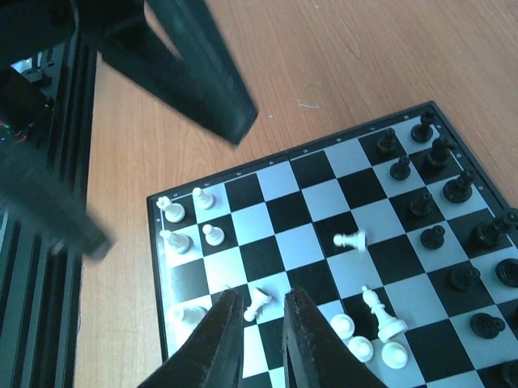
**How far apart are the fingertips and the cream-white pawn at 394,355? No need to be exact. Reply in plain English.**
The distance from the fingertips to the cream-white pawn at 394,355 is 15 centimetres.

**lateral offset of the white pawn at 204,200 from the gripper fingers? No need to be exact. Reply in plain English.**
With respect to the gripper tips, the lateral displacement of the white pawn at 204,200 is 5 centimetres to the left.

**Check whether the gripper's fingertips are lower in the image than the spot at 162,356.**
No.

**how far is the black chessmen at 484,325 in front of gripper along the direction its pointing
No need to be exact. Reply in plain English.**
Depth-wise, along the approach, the black chessmen at 484,325 lies in front of the fingers by 7 centimetres.

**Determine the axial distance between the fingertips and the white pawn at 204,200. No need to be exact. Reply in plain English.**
To be level with the white pawn at 204,200, the gripper must still advance 18 centimetres.

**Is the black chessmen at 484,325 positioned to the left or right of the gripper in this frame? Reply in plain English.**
Measured against the claw, the black chessmen at 484,325 lies right.

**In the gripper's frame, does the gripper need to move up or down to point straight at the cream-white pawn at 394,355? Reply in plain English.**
In the gripper's own frame, the vertical direction toward the cream-white pawn at 394,355 is down.

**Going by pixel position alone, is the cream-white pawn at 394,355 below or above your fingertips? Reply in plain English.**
The cream-white pawn at 394,355 appears below the fingertips in the picture.

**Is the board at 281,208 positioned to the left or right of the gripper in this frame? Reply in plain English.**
To center on the board, the arm must translate right.

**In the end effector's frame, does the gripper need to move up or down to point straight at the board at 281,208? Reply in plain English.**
In the gripper frame, pointing straight at the board at 281,208 requires the gripper to move down.

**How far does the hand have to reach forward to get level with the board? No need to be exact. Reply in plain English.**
Ignoring sideways offset, the board is ahead of the fingertips along the gripper's pointing direction by 17 centimetres.

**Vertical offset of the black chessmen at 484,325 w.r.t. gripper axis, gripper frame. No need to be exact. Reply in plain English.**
Seen from the wrist camera, the black chessmen at 484,325 sits off the gripper axis vertically, at 9 centimetres down.

